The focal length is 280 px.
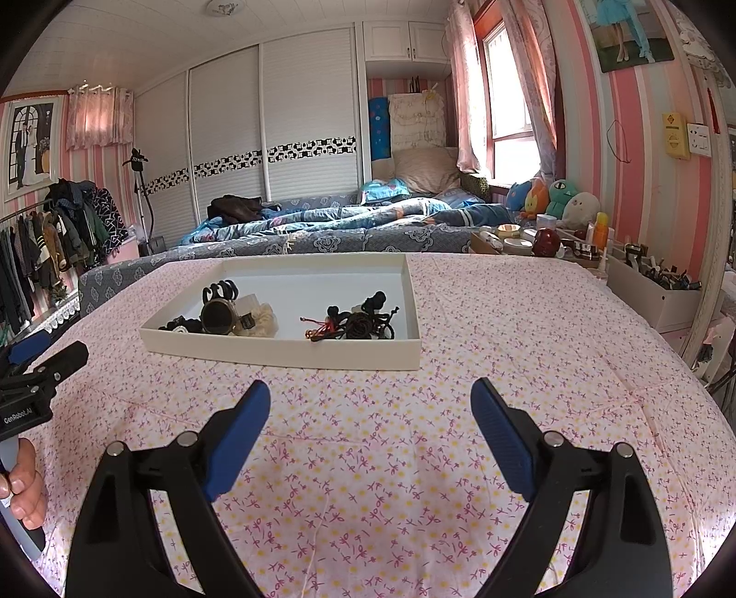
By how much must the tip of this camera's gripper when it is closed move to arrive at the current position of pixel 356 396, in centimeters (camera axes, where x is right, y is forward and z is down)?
(-1.1, 9.9, 4.2)

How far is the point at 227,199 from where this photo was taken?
2.266m

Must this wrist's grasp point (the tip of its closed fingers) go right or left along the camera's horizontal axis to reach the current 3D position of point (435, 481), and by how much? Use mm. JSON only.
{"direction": "right", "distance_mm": 42}

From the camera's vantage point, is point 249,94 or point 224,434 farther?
point 249,94

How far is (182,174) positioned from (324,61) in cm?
199.4

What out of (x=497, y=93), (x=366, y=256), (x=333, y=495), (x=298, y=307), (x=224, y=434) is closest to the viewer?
(x=224, y=434)

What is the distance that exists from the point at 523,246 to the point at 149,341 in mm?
729

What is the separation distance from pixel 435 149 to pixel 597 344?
2.630 m

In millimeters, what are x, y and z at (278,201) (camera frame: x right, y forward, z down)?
(-889, 2577, -999)

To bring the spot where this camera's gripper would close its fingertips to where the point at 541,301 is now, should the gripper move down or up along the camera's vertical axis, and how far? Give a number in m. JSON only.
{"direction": "up", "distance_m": 0.039}

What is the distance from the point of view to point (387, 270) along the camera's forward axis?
1.506ft

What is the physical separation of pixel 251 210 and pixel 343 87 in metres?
1.499

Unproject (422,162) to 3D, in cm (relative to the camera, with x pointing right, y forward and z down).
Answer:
(49.5, 238.1, -131.2)

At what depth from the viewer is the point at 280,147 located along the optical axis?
244.2cm

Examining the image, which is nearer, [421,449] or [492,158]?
[421,449]

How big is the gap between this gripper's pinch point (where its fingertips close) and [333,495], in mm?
89

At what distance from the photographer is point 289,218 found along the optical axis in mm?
1630

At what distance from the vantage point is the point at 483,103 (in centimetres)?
166.4

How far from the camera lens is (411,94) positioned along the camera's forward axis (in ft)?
7.370

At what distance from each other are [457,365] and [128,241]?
3457 millimetres

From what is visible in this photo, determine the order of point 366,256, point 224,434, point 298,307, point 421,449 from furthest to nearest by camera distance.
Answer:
1. point 366,256
2. point 298,307
3. point 421,449
4. point 224,434

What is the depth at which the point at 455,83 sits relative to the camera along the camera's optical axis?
5.519 ft

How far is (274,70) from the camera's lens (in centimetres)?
203.9

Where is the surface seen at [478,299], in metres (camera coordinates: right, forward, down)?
(0.152, 0.375, -0.004)

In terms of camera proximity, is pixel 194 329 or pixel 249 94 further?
pixel 249 94

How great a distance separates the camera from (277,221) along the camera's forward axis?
1645mm

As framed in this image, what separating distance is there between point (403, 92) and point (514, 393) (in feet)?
10.886
